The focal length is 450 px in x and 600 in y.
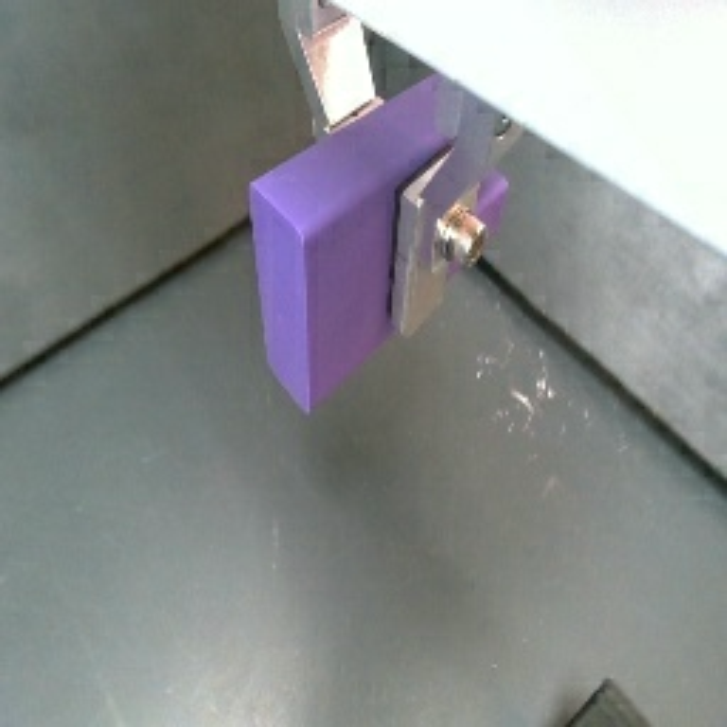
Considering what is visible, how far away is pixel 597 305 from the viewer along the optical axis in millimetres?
243

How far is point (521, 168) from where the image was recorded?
0.265 m

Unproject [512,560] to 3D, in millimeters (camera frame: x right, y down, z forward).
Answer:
(71, 66, 200)

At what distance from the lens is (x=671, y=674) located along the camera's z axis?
0.183 metres

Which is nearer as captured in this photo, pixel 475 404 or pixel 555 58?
pixel 555 58

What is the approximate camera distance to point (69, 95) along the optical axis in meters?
0.221

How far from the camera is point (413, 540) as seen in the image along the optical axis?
0.659 feet

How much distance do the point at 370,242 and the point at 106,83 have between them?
0.624ft

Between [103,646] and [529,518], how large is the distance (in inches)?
7.38

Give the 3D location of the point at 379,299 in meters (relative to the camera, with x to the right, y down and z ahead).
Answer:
(0.008, -0.016, 0.141)

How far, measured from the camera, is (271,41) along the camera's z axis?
0.276 meters

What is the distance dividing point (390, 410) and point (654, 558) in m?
0.133

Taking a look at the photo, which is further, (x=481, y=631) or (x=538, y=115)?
(x=481, y=631)

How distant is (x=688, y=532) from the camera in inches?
8.32

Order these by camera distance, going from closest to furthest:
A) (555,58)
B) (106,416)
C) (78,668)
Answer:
1. (555,58)
2. (78,668)
3. (106,416)

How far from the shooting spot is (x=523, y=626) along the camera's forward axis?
0.188m

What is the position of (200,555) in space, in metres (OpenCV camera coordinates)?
(-0.067, 0.061, 0.192)

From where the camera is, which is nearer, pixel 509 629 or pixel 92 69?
pixel 509 629

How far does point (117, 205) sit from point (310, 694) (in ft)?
0.674

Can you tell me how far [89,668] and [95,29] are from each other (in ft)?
0.739

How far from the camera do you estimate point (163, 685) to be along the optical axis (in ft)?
0.554

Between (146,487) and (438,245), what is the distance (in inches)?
6.16

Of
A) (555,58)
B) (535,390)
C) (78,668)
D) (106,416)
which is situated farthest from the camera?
(535,390)
